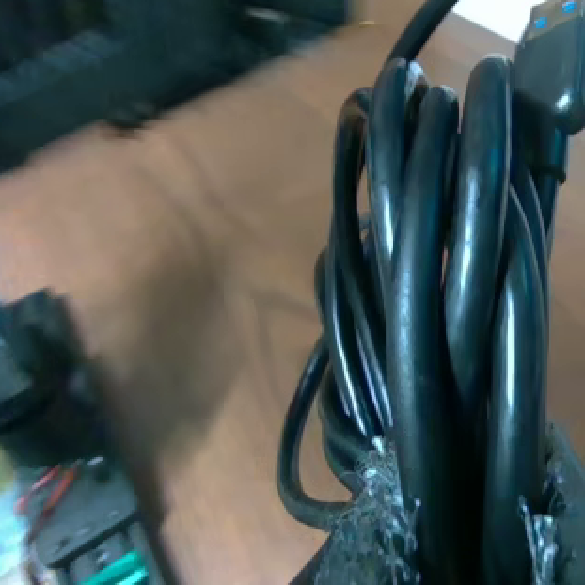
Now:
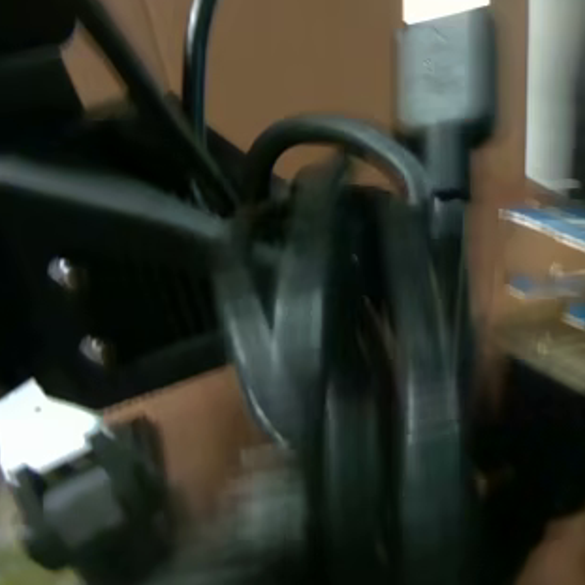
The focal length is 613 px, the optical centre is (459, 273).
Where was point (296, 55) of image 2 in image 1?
out of view
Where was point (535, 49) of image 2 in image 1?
out of view
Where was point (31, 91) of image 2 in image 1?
moved
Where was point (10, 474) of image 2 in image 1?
out of view
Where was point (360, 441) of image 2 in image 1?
on the gripper
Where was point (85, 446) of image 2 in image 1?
out of view
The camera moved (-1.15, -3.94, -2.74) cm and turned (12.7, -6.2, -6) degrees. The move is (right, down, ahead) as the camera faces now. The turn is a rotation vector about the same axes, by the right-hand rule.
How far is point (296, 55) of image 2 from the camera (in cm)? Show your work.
Same point in image 1: out of view, so can't triangulate
Depth ≈ 92.2 cm
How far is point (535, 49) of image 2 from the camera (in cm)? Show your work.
Same point in image 1: out of view, so can't triangulate
Depth ≈ 109.9 cm
